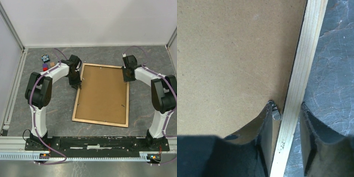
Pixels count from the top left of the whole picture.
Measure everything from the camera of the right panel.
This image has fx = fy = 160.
Along the approach axis only, how far from the fingertips to the rail near 306,48, in cm? Digits only. 2.5
Tell me if the tool tip is pointed at the rail near 306,48 with no more than 2.5 centimeters of miss. Nope
